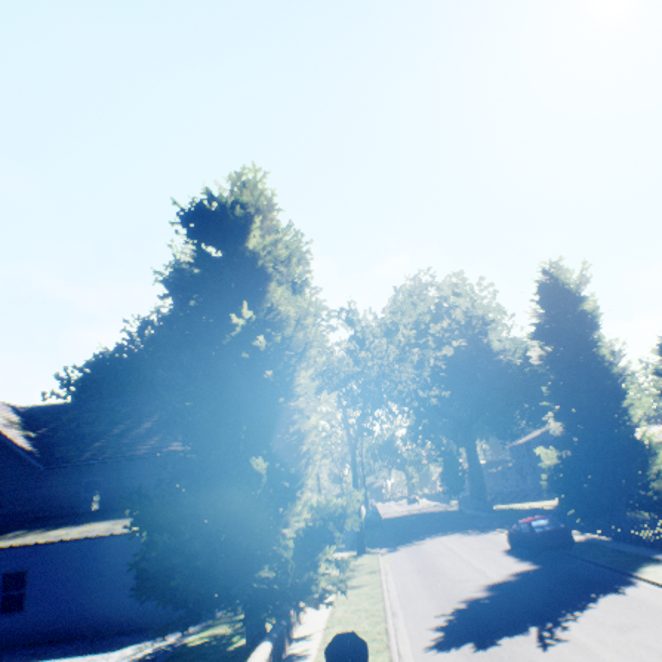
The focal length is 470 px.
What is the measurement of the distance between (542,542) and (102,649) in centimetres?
1822

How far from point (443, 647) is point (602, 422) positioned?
17.5 m

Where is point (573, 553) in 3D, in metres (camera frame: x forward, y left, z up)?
(20.92, -11.44, -10.46)

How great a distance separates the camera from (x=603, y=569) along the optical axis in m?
17.5

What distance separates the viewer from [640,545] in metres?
20.5

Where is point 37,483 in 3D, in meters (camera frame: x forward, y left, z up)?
(25.55, 14.58, -7.74)

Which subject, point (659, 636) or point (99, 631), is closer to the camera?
point (659, 636)

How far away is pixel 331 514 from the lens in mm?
15012

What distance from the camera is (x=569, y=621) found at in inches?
478

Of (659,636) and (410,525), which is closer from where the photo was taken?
(659,636)

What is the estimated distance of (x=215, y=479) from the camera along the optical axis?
14208 mm

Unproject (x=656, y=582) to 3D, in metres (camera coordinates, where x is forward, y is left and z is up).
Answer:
(14.30, -10.70, -8.28)

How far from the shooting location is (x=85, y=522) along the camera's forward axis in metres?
22.3

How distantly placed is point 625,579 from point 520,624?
5.98 m

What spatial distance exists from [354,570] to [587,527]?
13.2m

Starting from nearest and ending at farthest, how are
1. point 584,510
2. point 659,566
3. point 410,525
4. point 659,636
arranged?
1. point 659,636
2. point 659,566
3. point 584,510
4. point 410,525

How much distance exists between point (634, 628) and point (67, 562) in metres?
19.7

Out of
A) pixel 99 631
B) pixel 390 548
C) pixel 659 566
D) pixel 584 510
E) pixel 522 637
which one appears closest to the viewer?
pixel 522 637

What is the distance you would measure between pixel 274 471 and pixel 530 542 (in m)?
15.4

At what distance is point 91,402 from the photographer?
31.8 meters

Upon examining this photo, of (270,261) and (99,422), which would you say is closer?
(270,261)

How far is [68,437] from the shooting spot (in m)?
27.8

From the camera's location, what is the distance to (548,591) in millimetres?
15372
